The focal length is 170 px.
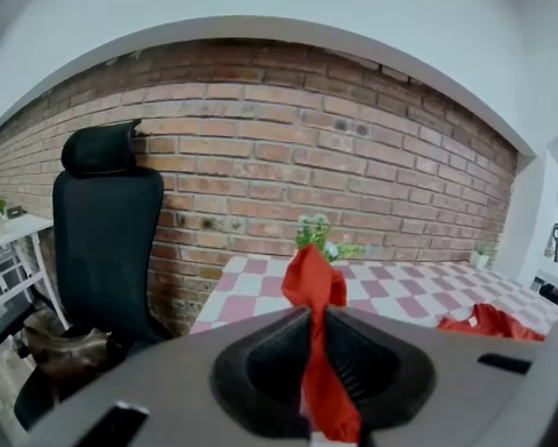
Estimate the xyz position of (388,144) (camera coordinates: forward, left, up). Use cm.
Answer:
(48.1, -35.5, 26.6)

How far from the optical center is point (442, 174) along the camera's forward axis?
48.8 centimetres

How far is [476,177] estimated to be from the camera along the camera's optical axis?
473 mm

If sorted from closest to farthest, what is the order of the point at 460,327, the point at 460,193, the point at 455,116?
the point at 460,327 < the point at 455,116 < the point at 460,193

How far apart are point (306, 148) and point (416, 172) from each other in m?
0.411

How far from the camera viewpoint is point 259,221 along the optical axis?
1.856 feet

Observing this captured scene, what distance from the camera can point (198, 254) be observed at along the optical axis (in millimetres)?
602

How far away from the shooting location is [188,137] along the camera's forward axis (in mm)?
510

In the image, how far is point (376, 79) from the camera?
425 mm

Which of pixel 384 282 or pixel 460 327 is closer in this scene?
pixel 460 327

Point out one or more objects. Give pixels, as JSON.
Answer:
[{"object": "sleeve", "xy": [312, 281]}, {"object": "black chair", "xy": [106, 241]}]

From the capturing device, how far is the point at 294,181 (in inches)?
20.85

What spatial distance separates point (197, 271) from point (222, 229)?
7.64 inches

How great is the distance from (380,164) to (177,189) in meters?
0.671

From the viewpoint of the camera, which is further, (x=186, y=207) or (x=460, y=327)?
(x=186, y=207)

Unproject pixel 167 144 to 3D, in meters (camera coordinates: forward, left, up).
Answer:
(0.517, 0.367, 0.248)

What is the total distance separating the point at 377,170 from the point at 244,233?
48.3 cm

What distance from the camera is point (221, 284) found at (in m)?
0.417
